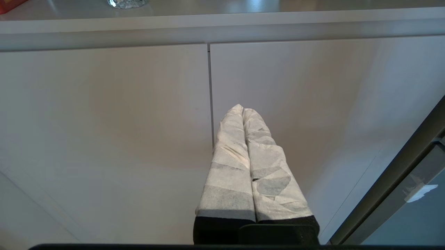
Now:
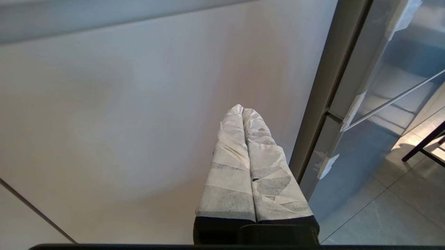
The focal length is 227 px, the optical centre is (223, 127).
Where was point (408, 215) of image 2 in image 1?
out of view
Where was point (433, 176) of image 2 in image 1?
out of view
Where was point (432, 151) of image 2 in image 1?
out of view
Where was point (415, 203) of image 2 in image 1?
out of view
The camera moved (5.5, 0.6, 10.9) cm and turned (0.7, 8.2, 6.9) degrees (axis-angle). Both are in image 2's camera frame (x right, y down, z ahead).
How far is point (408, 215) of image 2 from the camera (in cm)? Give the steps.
Same point in image 1: out of view, so can't triangulate
Depth by eye ~ 116.8 cm
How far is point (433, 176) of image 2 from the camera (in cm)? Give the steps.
Same point in image 1: out of view, so can't triangulate
Depth by eye ~ 133.8 cm
